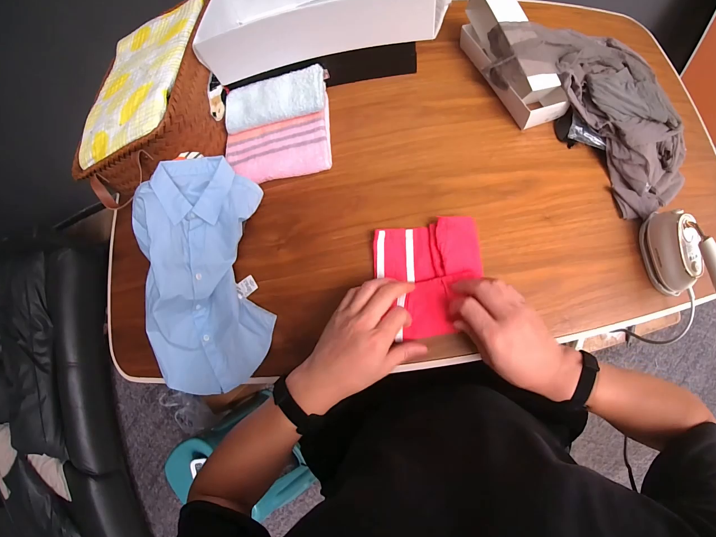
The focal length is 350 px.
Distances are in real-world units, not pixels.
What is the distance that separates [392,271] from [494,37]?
1.357 ft

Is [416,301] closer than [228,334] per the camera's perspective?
Yes

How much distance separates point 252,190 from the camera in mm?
497

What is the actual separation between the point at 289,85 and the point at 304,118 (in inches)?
2.56

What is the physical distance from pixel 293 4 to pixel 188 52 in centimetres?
24.6

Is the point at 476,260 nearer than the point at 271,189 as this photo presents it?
Yes

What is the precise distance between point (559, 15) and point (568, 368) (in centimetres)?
77.0

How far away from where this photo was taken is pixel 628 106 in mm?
372

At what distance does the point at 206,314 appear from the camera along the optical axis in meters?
0.509

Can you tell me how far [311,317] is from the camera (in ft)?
1.602

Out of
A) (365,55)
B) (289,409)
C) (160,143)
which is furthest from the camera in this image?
(365,55)

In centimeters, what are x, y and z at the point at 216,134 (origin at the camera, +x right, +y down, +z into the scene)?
(-25.0, -22.3, 52.1)

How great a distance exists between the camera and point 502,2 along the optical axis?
392 mm

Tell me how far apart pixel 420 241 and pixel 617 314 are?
12.78 inches

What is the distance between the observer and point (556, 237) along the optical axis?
0.445 meters

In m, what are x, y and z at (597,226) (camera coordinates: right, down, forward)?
(0.367, -0.065, 0.436)

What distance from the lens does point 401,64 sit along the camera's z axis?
1.692 feet

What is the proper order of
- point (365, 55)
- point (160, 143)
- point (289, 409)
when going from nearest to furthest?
1. point (289, 409)
2. point (160, 143)
3. point (365, 55)

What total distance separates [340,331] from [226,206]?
0.831ft

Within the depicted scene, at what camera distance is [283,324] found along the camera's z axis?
0.497 m

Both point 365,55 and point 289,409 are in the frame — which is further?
point 365,55

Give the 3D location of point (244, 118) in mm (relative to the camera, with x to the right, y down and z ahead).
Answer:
(-201, -249, 522)

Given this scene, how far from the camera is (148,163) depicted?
0.457 m
